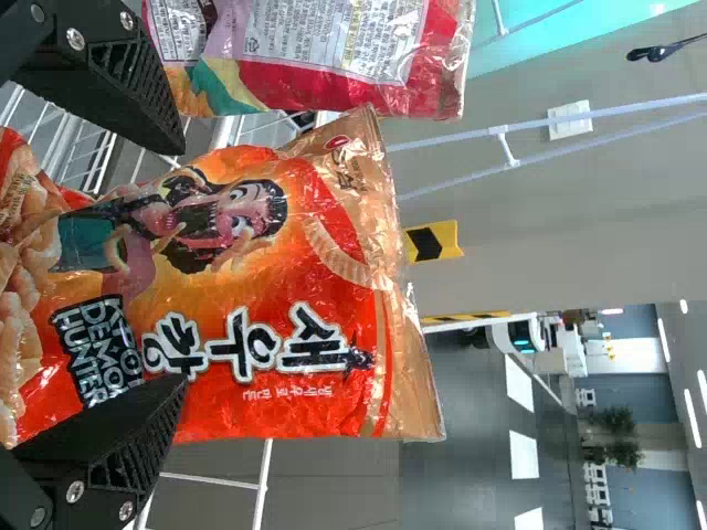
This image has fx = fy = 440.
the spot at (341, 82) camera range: 10 in
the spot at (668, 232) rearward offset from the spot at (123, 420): 44 in
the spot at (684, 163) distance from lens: 44 in
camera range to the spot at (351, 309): 7 in
